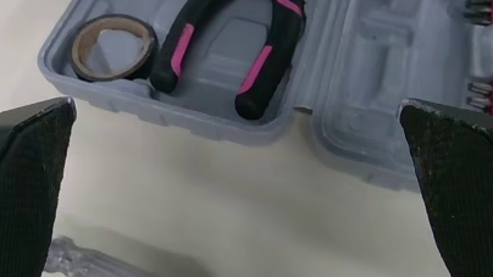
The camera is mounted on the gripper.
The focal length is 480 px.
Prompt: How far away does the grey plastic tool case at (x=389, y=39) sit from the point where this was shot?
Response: 23.0 cm

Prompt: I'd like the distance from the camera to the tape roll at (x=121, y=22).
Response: 24.6 cm

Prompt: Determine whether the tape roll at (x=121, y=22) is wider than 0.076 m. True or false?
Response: false

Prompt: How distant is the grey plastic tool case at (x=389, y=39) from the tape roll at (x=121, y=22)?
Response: 13.2 cm

